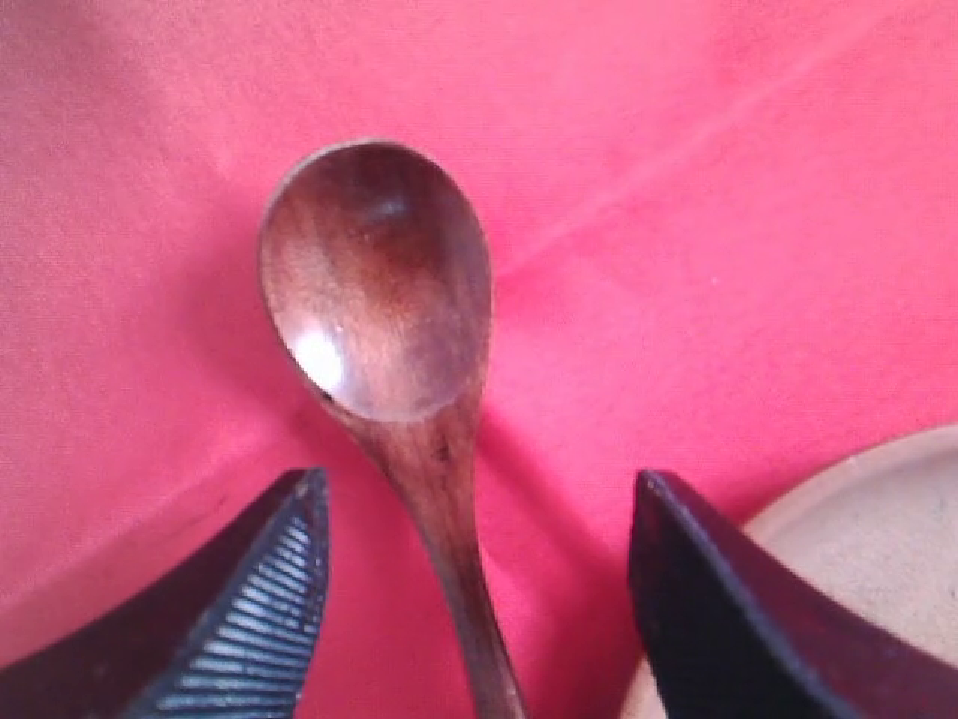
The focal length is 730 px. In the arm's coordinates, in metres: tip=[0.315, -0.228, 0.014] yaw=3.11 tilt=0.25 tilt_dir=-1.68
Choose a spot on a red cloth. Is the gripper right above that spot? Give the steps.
Red cloth: at (710, 183)
Going straight down, the gripper lands at: (482, 485)
Error right in the image ≈ 0.044 m
Error up in the image ≈ 0.056 m
Image right, in the arm's axes = (cos(yaw), sin(yaw)) = (cos(3.11), sin(3.11)) = (-1.000, 0.032)
Image up, in the arm's axes = (-sin(yaw), cos(yaw)) = (-0.032, -1.000)
Move = error right × image right + error up × image up = 0.044 × (-1.000, 0.032) + 0.056 × (-0.032, -1.000) = (-0.046, -0.055) m
New position = tip + move = (0.315, -0.228) + (-0.046, -0.055) = (0.269, -0.283) m
Length of the move = √((-0.046)² + (-0.055)²) = 0.072 m
Lined up (within 0.02 m)? 0.072 ≥ 0.02, so no
